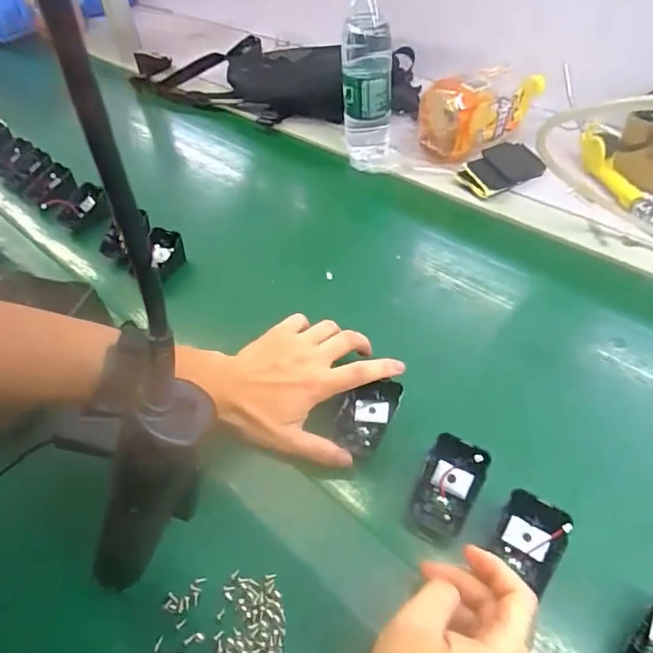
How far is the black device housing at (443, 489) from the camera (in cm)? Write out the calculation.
Endpoints: (468, 443), (423, 537)
Actual size ≈ 8.0 cm
Size in pixels = √((468 - 423)² + (537 - 443)²) = 104 px
Focal length ≈ 500 px
Distance = focal length × actual size / size in pixels = 500 × 8.0 / 104 = 38.5 cm
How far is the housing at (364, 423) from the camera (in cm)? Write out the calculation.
Endpoints: (392, 379), (353, 456)
Actual size ≈ 7.4 cm
Size in pixels = √((392 - 353)² + (456 - 379)²) = 86 px
Distance = focal length × actual size / size in pixels = 500 × 7.4 / 86 = 43.0 cm
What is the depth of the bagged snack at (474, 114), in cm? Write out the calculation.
Endpoints: (417, 117), (545, 89)
Actual size ≈ 18.2 cm
Size in pixels = √((545 - 417)² + (117 - 89)²) = 131 px
Distance = focal length × actual size / size in pixels = 500 × 18.2 / 131 = 69.5 cm
